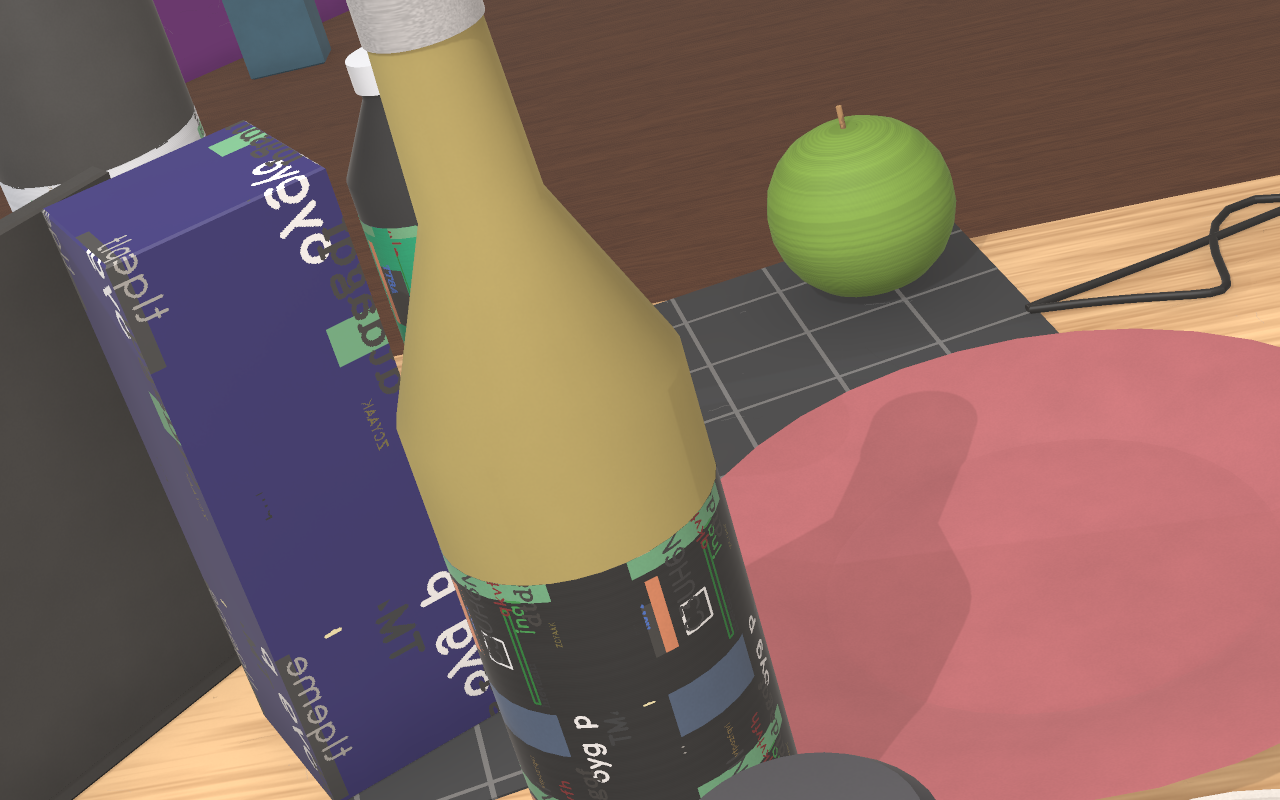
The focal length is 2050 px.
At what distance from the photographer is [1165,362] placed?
0.779 meters

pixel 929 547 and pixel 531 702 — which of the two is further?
pixel 929 547

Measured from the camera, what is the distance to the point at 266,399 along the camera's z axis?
25.06 inches

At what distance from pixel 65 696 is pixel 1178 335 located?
0.433m

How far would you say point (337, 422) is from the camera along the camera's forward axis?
0.652 meters

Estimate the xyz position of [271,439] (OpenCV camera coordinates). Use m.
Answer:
(-0.115, 0.012, 0.642)

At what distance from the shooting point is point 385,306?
2.989 meters

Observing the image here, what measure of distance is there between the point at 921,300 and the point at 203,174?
1.200 feet

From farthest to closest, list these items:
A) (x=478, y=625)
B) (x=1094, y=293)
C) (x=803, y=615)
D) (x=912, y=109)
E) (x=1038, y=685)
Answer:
(x=912, y=109), (x=1094, y=293), (x=803, y=615), (x=1038, y=685), (x=478, y=625)

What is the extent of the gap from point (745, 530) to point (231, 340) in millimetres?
219

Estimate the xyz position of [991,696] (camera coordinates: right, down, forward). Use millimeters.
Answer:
(112, 95, 656)

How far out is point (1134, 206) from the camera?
0.925 meters

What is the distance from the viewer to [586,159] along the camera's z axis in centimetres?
327.1

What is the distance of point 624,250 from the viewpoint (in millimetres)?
2946

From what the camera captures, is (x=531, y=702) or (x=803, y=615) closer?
(x=531, y=702)

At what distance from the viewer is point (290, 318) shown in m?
0.632

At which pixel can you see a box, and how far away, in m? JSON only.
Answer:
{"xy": [280, 444], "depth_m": 0.644}

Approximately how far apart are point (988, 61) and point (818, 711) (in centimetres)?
265.9
